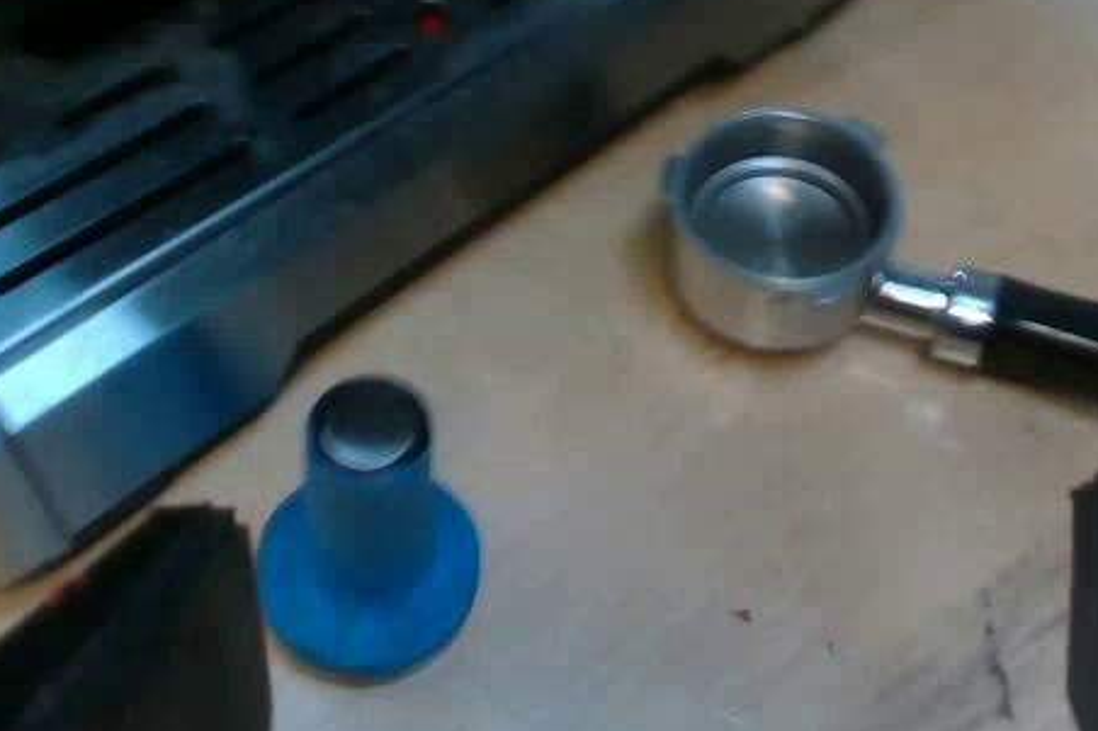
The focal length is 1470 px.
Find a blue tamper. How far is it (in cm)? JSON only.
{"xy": [368, 530], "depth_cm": 29.8}
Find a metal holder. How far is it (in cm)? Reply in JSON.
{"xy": [783, 227], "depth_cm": 39.8}
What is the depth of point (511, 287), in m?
0.400
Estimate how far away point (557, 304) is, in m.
0.399
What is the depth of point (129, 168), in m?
0.336
